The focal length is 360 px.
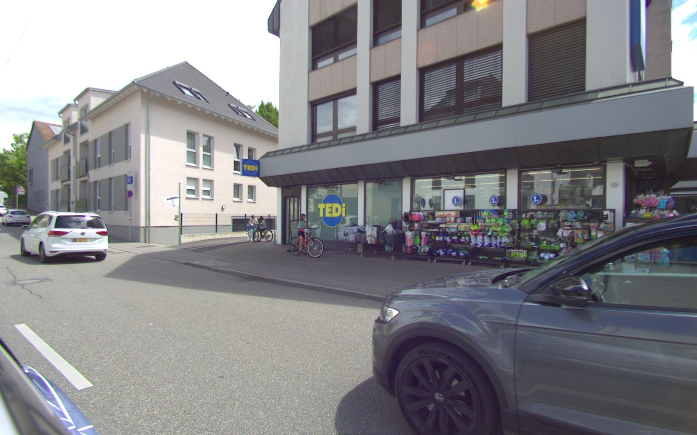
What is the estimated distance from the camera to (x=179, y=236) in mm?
22148

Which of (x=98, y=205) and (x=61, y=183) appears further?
(x=61, y=183)

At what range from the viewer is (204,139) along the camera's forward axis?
2458cm

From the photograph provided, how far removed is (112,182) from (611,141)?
2621 centimetres

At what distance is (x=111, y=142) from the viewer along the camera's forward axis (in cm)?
2370

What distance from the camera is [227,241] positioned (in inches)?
772

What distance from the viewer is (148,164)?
794 inches

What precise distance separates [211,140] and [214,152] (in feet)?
2.61

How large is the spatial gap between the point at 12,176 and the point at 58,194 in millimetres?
43135

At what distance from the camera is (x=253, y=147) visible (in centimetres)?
2853

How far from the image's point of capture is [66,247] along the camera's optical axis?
1078 cm

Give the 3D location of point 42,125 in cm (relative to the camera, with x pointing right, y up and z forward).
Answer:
(-4484, 1315, 5406)

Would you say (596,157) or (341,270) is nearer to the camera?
(596,157)

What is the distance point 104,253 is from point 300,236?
20.2 ft

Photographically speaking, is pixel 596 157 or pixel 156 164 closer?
pixel 596 157

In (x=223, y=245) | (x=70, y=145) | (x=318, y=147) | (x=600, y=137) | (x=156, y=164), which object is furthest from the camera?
(x=70, y=145)

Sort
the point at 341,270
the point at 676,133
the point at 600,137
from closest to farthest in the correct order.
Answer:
the point at 676,133 < the point at 600,137 < the point at 341,270

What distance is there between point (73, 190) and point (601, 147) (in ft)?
117

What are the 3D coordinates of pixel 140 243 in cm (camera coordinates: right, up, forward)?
(-1093, -145, 1951)

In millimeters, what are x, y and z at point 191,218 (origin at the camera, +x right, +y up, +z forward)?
(-9625, -128, 22982)

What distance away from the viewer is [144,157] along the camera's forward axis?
1998cm

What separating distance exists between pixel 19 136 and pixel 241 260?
79.9 m

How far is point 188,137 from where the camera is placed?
23.3 meters
